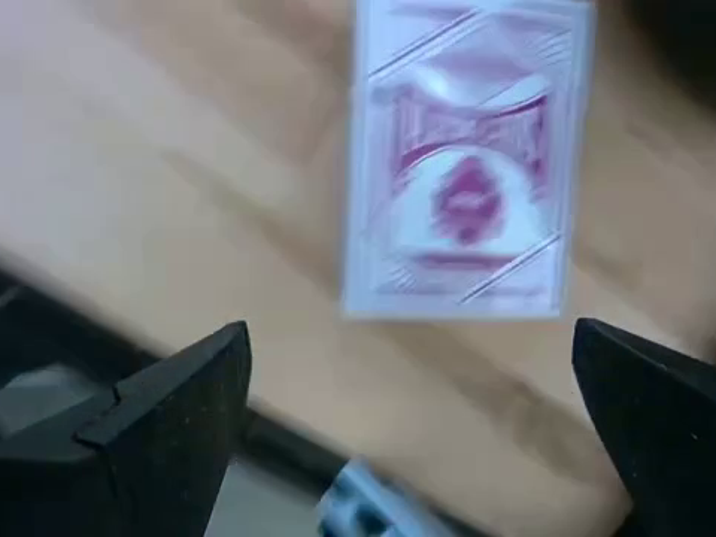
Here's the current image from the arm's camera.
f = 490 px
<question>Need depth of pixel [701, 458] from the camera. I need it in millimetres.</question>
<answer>69mm</answer>
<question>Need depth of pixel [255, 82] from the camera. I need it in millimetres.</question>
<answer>143mm</answer>
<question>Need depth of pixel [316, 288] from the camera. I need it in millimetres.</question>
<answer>155mm</answer>
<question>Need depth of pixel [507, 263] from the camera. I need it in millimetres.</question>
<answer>142mm</answer>
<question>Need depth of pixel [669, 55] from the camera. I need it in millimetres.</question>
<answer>151mm</answer>
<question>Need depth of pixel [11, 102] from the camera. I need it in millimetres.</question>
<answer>136mm</answer>
